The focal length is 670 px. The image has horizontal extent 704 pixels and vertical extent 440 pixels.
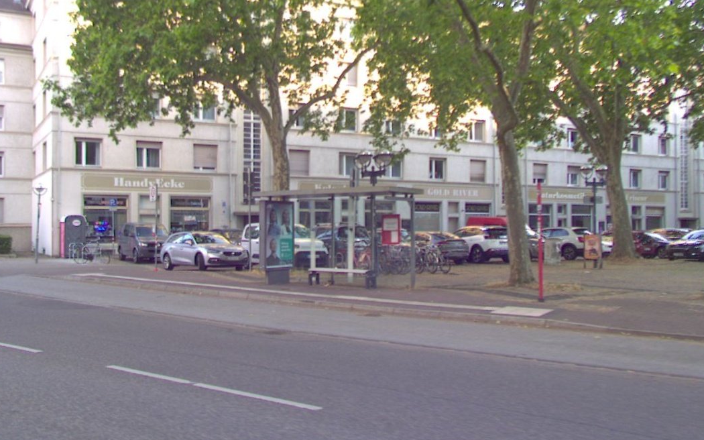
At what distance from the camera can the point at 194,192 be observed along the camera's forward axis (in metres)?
39.4

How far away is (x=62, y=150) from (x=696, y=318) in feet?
105

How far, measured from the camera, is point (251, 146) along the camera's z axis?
4195 cm

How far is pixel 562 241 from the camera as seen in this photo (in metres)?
28.7

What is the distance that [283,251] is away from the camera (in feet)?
60.5

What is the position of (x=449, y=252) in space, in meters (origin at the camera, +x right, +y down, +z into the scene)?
(3.90, 1.30, 28.20)

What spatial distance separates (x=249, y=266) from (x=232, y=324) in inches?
404

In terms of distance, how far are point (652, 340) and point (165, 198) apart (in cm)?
3175

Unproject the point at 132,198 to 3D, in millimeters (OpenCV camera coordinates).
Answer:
(-12688, -1223, 37376)

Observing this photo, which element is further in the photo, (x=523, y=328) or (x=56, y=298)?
(x=56, y=298)

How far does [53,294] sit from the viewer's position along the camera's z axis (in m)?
16.7

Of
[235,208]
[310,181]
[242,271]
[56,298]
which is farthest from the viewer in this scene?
[310,181]

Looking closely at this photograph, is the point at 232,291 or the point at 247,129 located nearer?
the point at 232,291

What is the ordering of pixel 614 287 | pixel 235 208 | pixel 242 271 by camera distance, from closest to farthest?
pixel 614 287 < pixel 242 271 < pixel 235 208

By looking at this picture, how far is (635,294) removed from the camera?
16.0m

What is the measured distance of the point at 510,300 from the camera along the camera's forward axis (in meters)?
14.8

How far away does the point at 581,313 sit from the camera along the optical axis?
1273 cm

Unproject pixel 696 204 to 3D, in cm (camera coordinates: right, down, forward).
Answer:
(3120, -138, 6634)

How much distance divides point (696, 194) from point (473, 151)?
1057 inches

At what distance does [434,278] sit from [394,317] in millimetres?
8301

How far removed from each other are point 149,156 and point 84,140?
3960mm

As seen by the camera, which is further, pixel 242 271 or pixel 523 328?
pixel 242 271

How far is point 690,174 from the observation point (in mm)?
66249
